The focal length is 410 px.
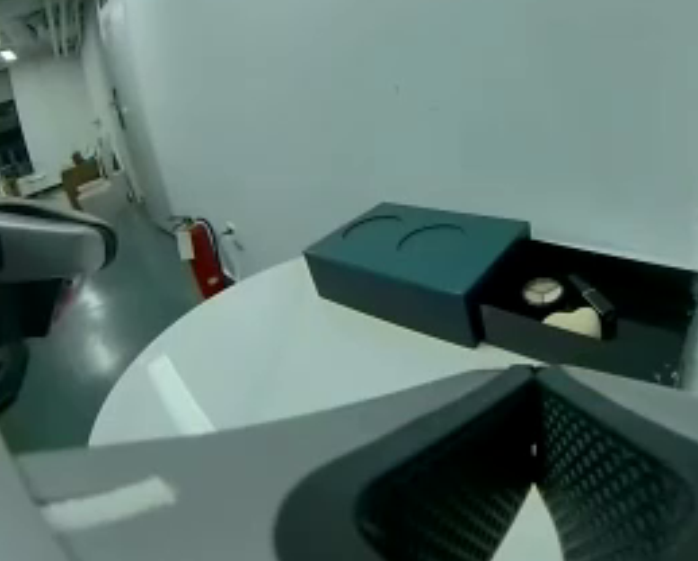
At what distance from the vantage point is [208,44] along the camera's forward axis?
1.260 meters

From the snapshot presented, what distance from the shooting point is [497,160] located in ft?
1.752

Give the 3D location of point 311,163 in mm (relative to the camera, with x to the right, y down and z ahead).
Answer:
(-98, -269, 991)

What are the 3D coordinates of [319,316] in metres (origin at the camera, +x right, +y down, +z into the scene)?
(-0.036, 0.044, 0.542)

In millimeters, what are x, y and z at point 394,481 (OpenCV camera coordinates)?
(5, 33, 68)

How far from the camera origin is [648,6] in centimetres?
26.1

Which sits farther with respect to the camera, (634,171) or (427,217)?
(427,217)

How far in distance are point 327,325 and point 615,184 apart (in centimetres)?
38.7

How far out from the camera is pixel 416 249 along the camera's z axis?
0.469 meters

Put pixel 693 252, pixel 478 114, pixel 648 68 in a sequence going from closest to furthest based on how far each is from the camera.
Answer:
pixel 648 68
pixel 693 252
pixel 478 114

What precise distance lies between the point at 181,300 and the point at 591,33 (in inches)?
99.35

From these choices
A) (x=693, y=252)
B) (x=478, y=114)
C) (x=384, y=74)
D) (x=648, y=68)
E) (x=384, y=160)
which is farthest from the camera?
(x=384, y=160)

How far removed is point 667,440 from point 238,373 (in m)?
0.475

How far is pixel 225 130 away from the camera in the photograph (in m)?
1.416

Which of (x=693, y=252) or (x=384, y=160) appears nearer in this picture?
(x=693, y=252)

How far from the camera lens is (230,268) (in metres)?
2.215

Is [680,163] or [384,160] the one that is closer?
[680,163]

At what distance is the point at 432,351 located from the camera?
0.425 meters

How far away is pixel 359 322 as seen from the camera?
508 millimetres

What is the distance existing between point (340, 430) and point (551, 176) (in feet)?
1.618

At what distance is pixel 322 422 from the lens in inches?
3.33

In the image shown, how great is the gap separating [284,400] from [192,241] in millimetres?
1817

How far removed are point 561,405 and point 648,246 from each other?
0.450 metres
